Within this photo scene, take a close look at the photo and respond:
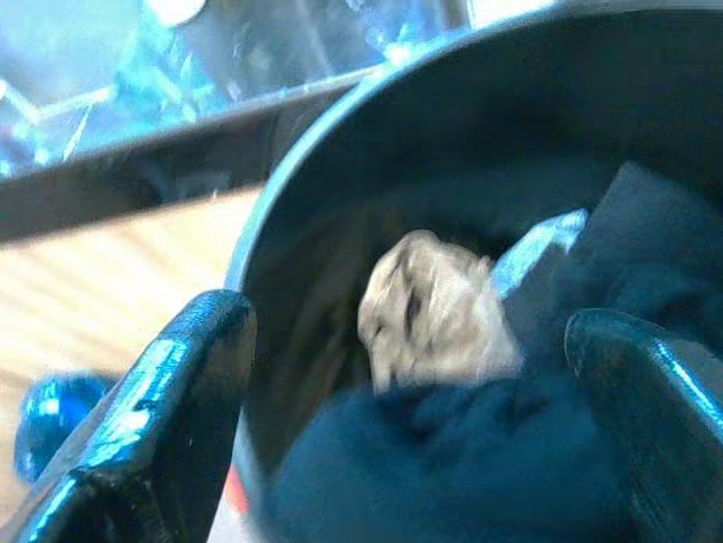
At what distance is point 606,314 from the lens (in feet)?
0.31

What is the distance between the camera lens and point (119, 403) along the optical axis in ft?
0.20

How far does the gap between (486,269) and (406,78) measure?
0.442ft

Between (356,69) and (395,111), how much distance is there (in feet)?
0.48

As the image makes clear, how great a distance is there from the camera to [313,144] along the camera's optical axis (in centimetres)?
22.4

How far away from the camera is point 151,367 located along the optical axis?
6.8cm

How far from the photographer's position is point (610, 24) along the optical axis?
0.22 meters

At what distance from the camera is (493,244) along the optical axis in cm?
31.7

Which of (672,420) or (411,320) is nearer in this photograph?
(672,420)

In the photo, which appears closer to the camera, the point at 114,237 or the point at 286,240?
the point at 286,240

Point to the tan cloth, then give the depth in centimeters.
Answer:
[428, 311], 28.3 centimeters

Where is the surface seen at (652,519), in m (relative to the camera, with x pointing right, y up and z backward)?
(0.047, -0.040, -0.073)

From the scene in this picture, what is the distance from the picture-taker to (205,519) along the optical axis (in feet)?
0.24

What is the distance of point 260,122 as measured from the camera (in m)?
0.41

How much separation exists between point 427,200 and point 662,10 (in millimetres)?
149

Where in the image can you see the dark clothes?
(459,475)

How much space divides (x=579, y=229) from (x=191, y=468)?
0.895 feet

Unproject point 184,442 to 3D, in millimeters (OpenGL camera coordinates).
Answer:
(-25, -24, -66)

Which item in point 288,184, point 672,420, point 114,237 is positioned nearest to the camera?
point 672,420
